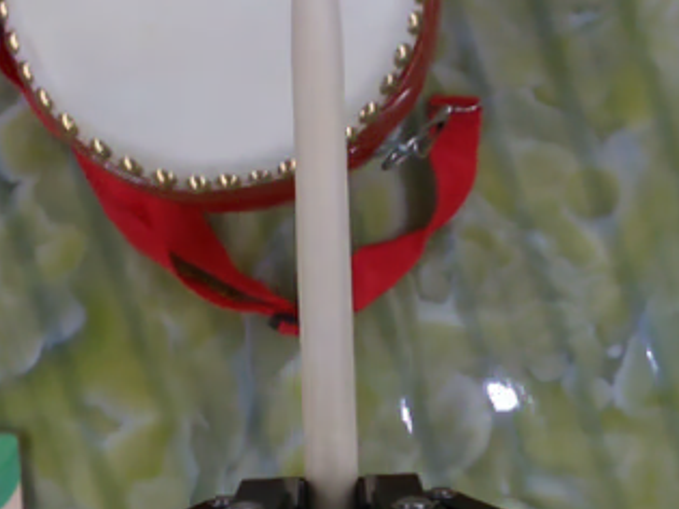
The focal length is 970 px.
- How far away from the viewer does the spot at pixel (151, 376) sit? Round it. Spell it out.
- forty-nine centimetres
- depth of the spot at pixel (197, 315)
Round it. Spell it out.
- forty-nine centimetres
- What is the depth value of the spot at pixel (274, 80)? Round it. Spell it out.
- thirty-seven centimetres
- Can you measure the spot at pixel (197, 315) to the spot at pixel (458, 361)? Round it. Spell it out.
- thirteen centimetres
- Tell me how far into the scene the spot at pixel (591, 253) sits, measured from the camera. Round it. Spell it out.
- forty-nine centimetres
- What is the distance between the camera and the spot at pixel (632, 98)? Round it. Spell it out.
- forty-eight centimetres
